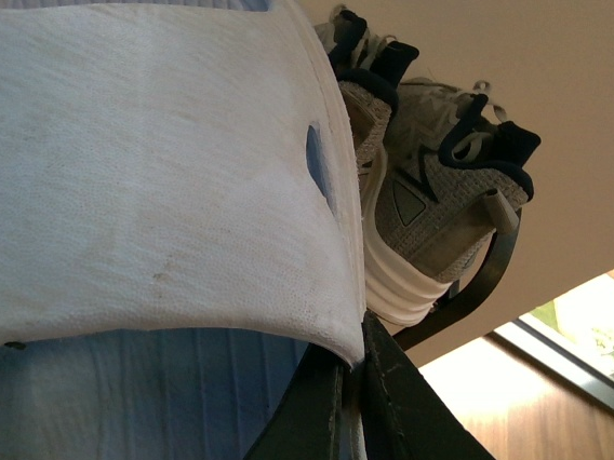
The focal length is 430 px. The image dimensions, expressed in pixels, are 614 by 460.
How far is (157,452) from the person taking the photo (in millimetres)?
120

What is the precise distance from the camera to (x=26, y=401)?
12.5 cm

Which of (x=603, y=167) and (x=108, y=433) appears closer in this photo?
(x=108, y=433)

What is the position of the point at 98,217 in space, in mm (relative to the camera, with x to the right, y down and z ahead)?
(-30, -2, 62)

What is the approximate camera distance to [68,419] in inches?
4.92

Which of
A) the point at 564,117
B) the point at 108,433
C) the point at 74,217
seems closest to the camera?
the point at 74,217

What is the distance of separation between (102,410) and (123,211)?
0.300 ft

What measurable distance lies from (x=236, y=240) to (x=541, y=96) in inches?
15.29

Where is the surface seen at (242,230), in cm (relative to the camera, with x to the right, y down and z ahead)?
(-1.0, 0.0, 6.9)

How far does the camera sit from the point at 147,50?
7.4 cm

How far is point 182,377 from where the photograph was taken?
122 millimetres

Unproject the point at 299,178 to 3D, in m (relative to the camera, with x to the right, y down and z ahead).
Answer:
(-0.001, -0.010, 0.082)

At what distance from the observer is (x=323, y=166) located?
0.311ft

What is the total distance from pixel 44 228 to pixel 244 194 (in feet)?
0.10

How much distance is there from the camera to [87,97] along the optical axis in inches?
2.71

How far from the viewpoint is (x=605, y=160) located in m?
0.39

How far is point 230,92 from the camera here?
79mm

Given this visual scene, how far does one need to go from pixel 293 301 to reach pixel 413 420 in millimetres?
26

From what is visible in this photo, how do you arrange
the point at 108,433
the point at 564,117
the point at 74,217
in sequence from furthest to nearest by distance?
the point at 564,117 > the point at 108,433 > the point at 74,217

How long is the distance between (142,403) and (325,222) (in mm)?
84

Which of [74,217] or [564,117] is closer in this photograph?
[74,217]

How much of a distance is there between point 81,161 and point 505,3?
0.37 meters
